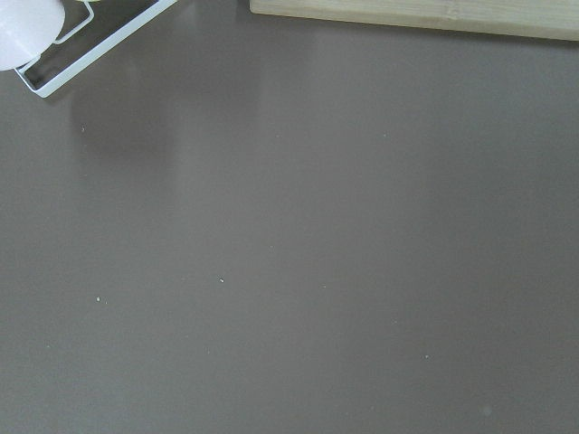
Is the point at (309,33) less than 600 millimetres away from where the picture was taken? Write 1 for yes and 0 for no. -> 1
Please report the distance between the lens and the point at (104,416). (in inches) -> Looks like 14.4 inches.
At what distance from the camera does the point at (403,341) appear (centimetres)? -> It's 38.0 centimetres away.
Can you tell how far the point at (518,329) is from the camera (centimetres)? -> About 38.4 centimetres from the camera.
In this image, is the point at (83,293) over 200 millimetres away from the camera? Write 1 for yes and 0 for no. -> 1
